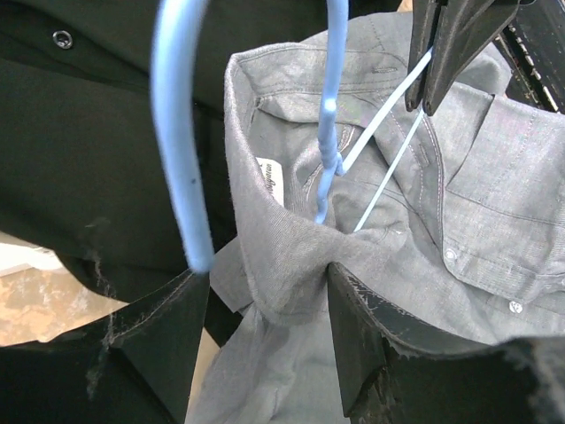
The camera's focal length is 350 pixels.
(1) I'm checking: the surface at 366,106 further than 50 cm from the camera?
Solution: no
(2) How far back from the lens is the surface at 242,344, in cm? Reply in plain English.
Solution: From the lens, the surface at 242,344 is about 24.6 cm away.
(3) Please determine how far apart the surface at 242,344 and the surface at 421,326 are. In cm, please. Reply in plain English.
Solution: distance from the surface at 242,344 to the surface at 421,326 is roughly 19.0 cm
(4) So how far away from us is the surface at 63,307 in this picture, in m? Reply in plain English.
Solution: Relative to the camera, the surface at 63,307 sits at a depth of 0.305 m.
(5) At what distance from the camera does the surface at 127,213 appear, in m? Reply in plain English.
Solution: Looking through the camera, the surface at 127,213 is about 0.241 m away.
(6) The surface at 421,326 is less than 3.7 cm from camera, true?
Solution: no
